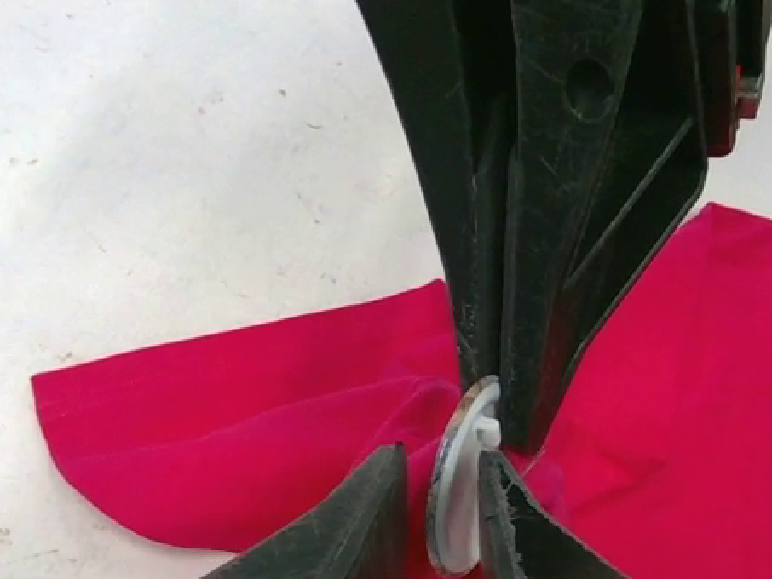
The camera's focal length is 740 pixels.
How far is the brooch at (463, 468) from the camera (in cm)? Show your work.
Actual size ≈ 4.0 cm
Edge pixels: (445, 575), (479, 380)
Apparent size = sqrt((479 - 445)^2 + (575 - 380)^2) = 198 px
Distance from the camera = focal length * actual size / apparent size = 740 * 4.0 / 198 = 14.9 cm
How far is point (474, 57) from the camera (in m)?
0.131
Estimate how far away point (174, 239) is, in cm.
34.5
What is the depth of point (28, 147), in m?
0.350
